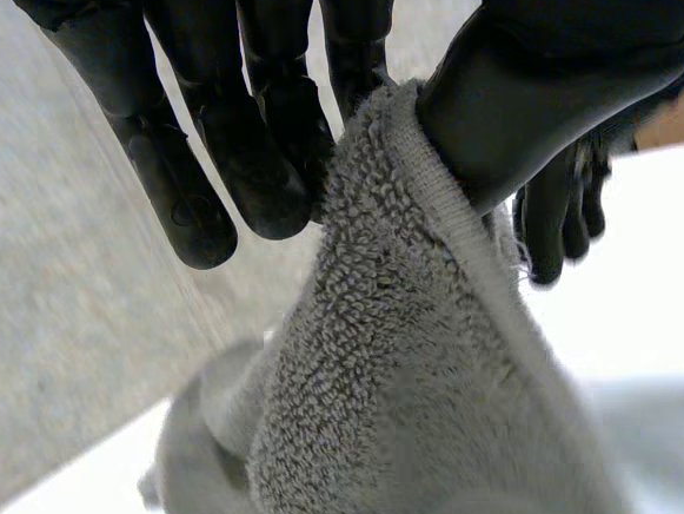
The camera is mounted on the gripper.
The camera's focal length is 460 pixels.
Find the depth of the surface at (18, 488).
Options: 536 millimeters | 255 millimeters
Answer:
536 millimeters
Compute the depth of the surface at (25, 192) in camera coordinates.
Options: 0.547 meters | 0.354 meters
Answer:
0.547 meters
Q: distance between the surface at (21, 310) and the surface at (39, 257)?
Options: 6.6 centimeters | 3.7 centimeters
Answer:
6.6 centimeters
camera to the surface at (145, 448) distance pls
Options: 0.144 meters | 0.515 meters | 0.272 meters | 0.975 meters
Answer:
0.515 meters
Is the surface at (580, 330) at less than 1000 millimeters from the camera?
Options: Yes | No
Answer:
Yes
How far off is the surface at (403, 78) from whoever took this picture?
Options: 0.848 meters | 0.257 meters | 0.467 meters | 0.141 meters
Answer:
0.848 meters
